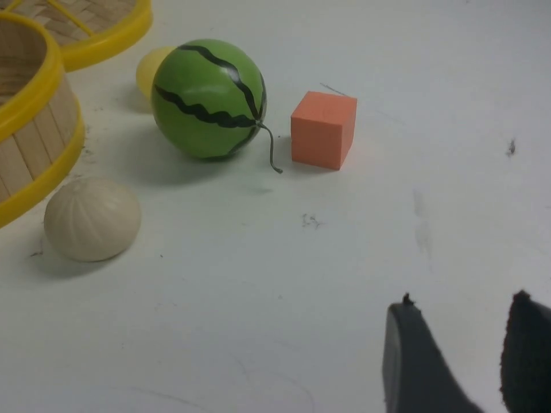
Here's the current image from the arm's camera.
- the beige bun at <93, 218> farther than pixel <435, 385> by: 0.20 m
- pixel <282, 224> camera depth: 0.31 m
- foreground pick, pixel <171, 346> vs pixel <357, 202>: pixel <171, 346>
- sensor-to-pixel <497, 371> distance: 0.25 m
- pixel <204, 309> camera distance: 0.27 m
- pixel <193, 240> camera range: 0.30 m
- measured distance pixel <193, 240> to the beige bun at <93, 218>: 0.06 m
